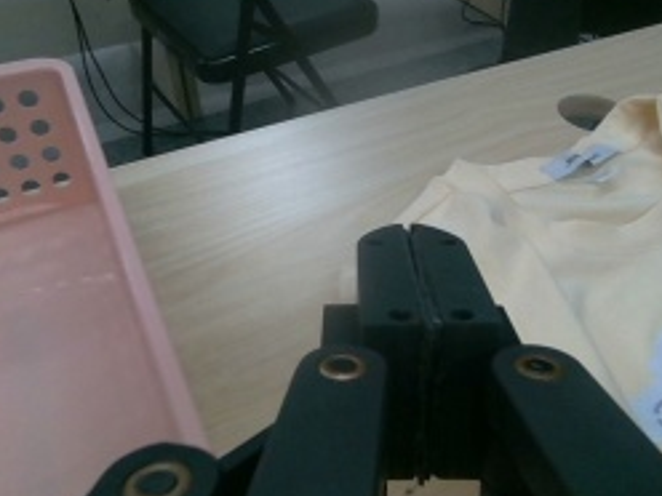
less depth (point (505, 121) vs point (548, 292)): point (548, 292)
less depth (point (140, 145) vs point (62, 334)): point (62, 334)
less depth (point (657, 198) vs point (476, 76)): point (657, 198)
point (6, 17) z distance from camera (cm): 112.4
